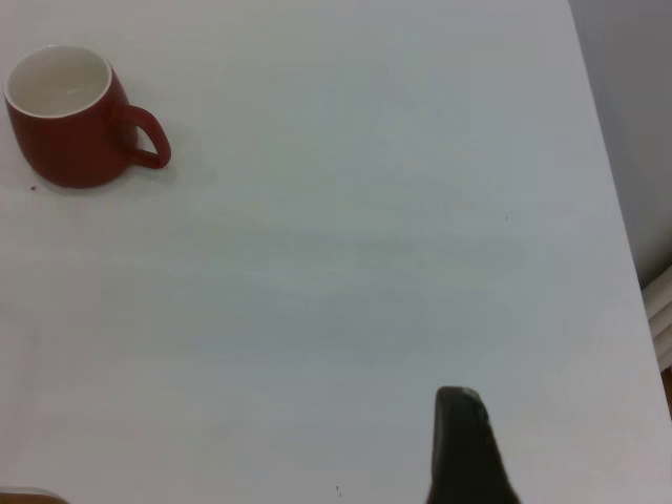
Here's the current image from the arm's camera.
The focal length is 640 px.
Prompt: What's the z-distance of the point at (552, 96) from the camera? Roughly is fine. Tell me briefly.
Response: Looks like 640 mm.

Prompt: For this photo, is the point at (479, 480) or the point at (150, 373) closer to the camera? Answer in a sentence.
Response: It's the point at (479, 480).

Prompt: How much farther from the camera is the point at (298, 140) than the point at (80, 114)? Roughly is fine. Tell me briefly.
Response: Estimated 115 mm.

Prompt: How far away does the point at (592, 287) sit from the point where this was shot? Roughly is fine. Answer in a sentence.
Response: The point at (592, 287) sits about 533 mm away.

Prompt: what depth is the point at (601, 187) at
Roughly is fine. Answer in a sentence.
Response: I'd say 586 mm.

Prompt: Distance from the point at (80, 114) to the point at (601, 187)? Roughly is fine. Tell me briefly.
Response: Approximately 447 mm.

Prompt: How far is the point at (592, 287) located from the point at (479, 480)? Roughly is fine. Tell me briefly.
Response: Straight line: 485 mm.

